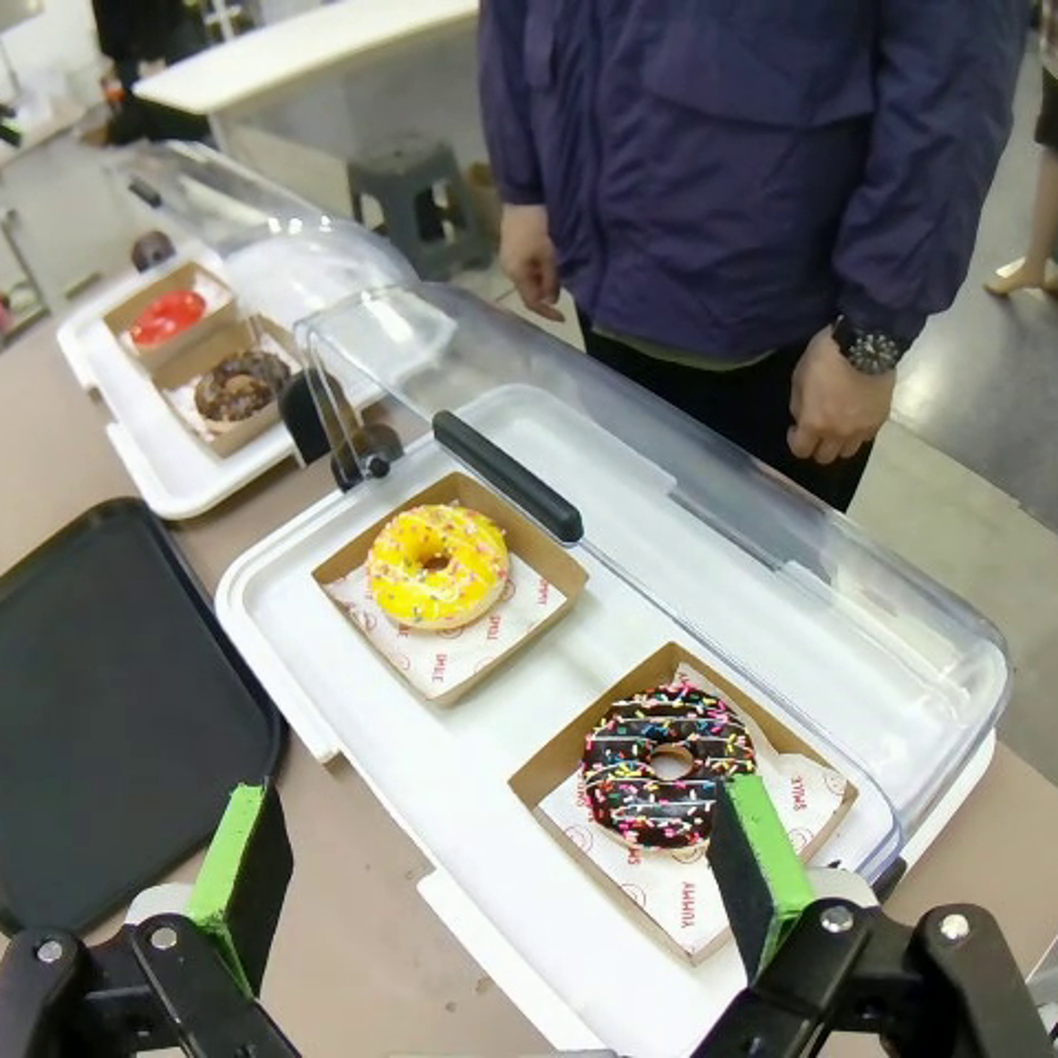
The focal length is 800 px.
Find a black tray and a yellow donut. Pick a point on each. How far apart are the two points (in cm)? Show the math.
Black tray: at (100, 715), depth ≈ 51.2 cm
Yellow donut: at (439, 560), depth ≈ 52.6 cm
Gap across the image ≈ 28.1 cm
Depth gap = 52.6 - 51.2 = 1.4 cm
Total distance = √(gap across the image² + depth gap²) = √(28.1² + 1.4²) = 28.1 cm
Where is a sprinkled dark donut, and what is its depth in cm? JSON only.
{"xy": [243, 384], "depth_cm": 67.9}
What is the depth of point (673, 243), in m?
0.60
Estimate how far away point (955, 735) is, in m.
0.42
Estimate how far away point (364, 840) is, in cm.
43.9
